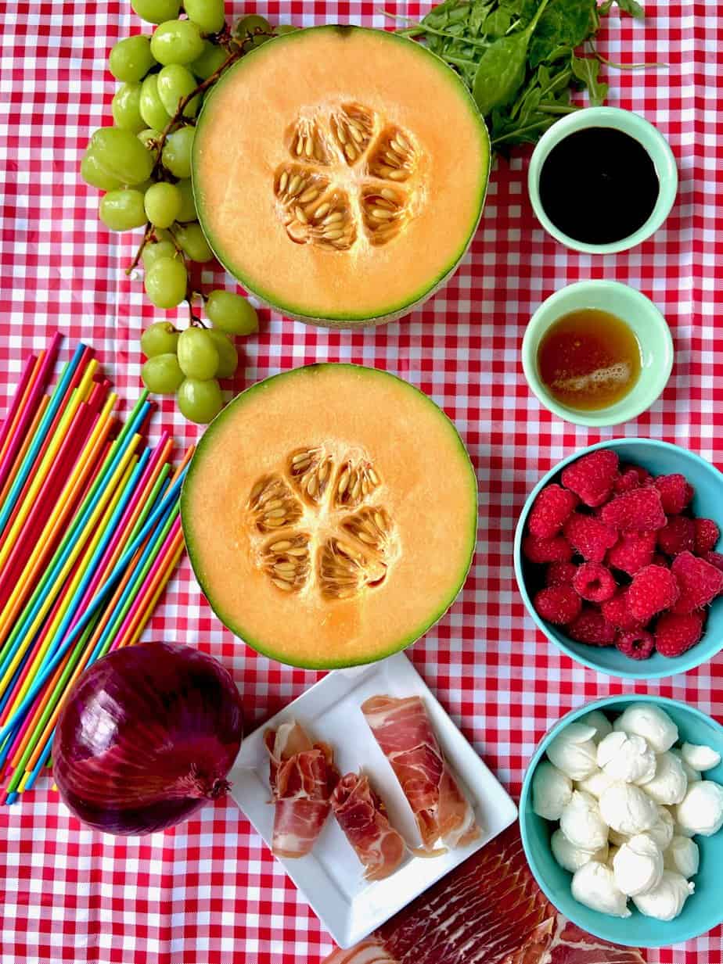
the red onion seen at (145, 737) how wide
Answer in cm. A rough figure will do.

about 9 cm

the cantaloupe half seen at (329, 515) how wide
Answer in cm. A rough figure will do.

about 14 cm

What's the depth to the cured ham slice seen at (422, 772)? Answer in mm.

about 686 mm

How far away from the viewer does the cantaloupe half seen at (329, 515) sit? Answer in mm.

about 630 mm

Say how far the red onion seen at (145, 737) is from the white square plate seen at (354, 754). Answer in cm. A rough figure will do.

about 12 cm

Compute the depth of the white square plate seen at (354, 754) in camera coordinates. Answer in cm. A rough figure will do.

about 72 cm

